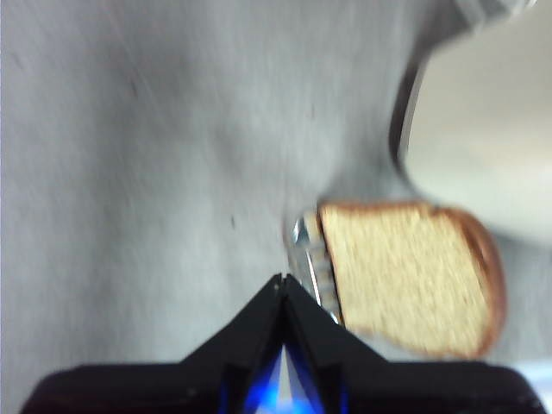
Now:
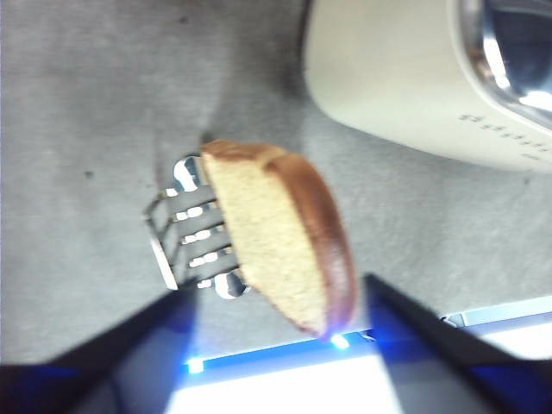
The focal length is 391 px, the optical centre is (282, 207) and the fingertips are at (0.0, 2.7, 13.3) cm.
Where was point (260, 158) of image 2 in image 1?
[423, 204]
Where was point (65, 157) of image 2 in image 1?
[218, 206]
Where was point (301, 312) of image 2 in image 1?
[441, 339]
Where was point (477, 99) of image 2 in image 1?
out of view
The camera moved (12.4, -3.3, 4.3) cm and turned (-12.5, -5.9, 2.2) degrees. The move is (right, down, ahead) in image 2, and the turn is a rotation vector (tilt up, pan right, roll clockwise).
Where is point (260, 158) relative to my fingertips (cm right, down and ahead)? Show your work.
Same point in image 1: (423, 204)
Lens distortion: small
With the camera's turn undone = (423, 204) rotated by (12.5, 5.9, -2.2) degrees = (473, 108)
Disparity in x = 473 − 260 = 213 px
Pixels from centre = 473 − 282 = 191 px
Depth = (focal length × move right − pixels from centre × move ahead) / disparity = (391 × 12.4 − 191 × 4.3) / 213 = (4848.4 − 821.3) / 213 = 4027.1 / 213 = 18.9 cm
Right of the camera = (x − centre x) × depth / focal length = (260 − 282) × 18.9 / 391 = -1.1 cm
Down from the camera = (y − centre y) × depth / focal length = (158 − 207) × 18.9 / 391 = -2.4 cm
Offset = (right, down, depth) − fingertips = (-1.1, -2.4, 18.9) − (0.0, 2.7, 13.3) = (-1.1, -5.1, 5.6) cm
If I closed now, would that point be between the fingertips? no
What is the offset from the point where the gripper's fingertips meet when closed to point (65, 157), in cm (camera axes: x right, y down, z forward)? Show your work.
Same point in image 1: (218, 206)
Lens distortion: small
With the camera's turn undone = (218, 206) rotated by (12.5, 5.9, -2.2) degrees = (256, 121)
Disparity in x = 256 − 65 = 191 px
Pixels from centre = 256 − 282 = -26 px
Depth = (focal length × move right − pixels from centre × move ahead) / disparity = (391 × 12.4 − (-26) × 4.3) / 191 = (4848.4 − (-111.8)) / 191 = 4960.2 / 191 = 26.0 cm
Right of the camera = (x − centre x) × depth / focal length = (65 − 282) × 26.0 / 391 = -14.4 cm
Down from the camera = (y − centre y) × depth / focal length = (157 − 207) × 26.0 / 391 = -3.3 cm
Offset = (right, down, depth) − fingertips = (-14.4, -3.3, 26.0) − (0.0, 2.7, 13.3) = (-14.4, -6.0, 12.7) cm
If I closed now, would that point be between the fingertips? no
